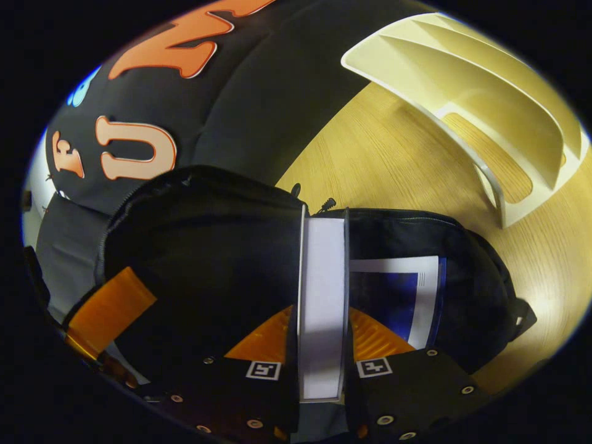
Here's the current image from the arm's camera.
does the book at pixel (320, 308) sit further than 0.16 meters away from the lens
No.

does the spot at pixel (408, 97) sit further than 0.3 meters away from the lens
No.

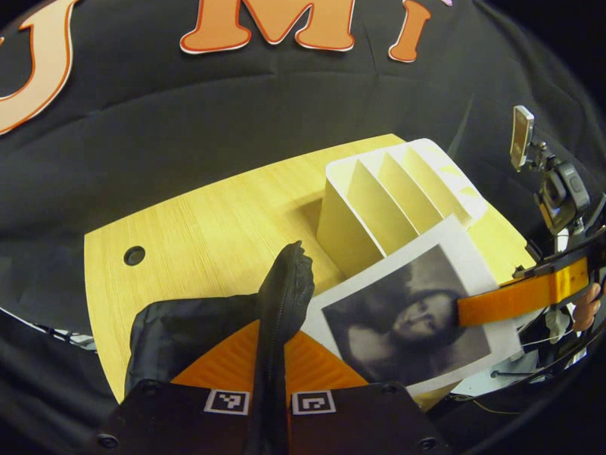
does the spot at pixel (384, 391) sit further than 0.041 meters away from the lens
Yes.

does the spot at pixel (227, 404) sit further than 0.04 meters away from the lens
Yes.

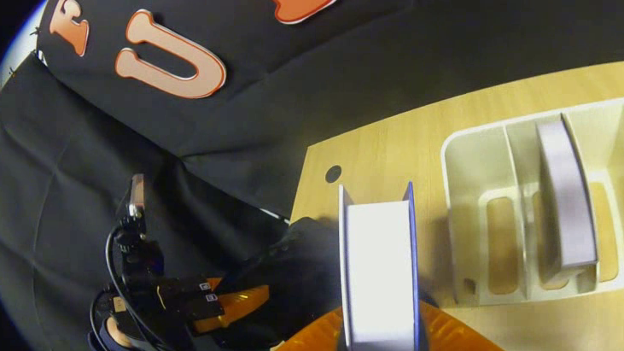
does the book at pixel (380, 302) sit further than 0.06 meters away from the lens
Yes.

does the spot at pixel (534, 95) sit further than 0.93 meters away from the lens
No.

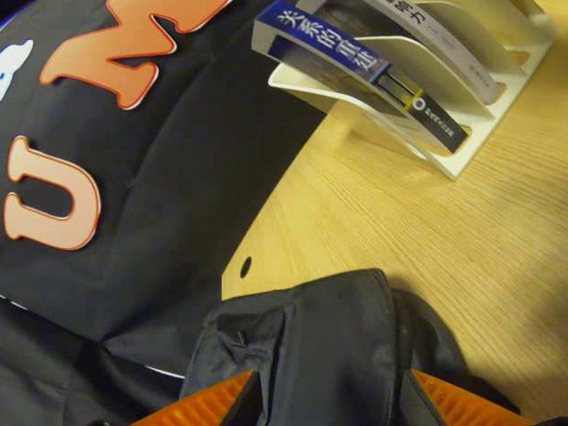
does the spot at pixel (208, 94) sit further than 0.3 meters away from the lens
Yes.

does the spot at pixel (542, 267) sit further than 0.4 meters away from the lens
No.

